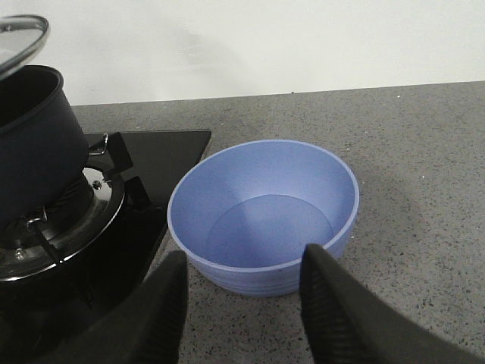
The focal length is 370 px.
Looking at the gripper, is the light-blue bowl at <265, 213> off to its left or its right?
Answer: right
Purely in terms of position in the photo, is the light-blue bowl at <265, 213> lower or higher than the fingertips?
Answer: higher
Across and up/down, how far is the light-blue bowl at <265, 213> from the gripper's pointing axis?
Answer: 2.2 cm to the right; 9.0 cm down
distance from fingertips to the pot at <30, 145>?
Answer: roughly 26.3 cm
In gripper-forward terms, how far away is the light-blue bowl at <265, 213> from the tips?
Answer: roughly 22.2 cm
